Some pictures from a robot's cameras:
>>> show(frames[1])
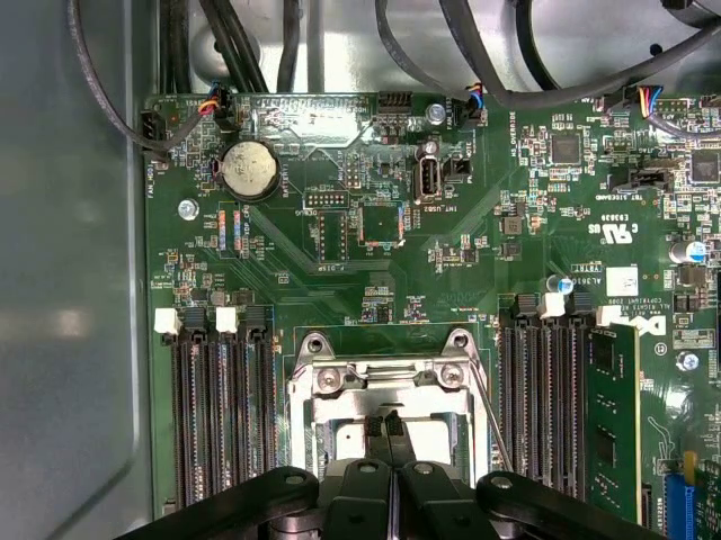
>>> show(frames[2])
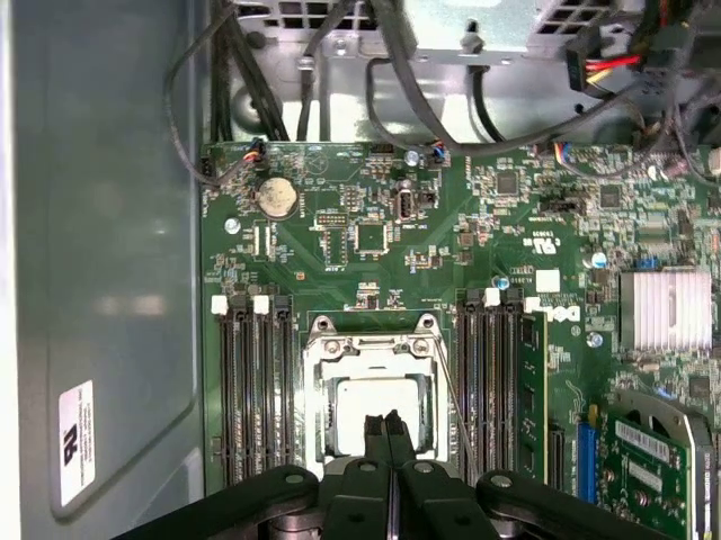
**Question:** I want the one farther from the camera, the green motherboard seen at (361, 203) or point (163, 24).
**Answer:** The green motherboard seen at (361, 203) is further.

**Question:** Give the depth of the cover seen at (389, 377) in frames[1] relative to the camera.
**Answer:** Estimated at 165 mm.

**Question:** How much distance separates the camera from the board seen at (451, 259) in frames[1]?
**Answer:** The depth is 173 mm.

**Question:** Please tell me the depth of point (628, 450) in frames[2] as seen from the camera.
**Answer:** Point (628, 450) in frames[2] sits about 207 mm away.

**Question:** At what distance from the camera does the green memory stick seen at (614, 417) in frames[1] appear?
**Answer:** 154 mm or so.

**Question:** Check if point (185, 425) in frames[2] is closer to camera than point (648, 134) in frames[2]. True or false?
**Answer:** True.

